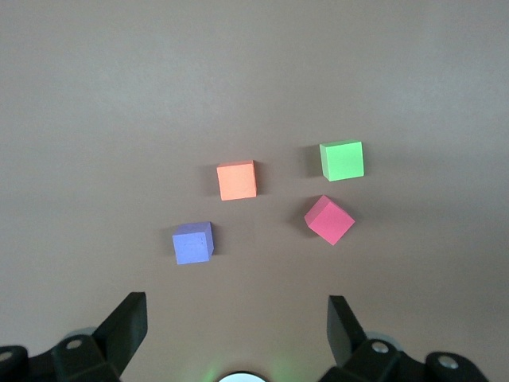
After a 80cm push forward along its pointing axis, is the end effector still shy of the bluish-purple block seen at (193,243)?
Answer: no
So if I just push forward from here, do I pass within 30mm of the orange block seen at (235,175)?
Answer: no
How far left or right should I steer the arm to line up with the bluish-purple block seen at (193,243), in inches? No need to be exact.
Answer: left by 4
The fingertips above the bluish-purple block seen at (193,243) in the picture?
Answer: no
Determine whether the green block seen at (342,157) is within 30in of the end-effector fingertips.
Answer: yes
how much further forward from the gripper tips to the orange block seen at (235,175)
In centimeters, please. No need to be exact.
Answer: 38
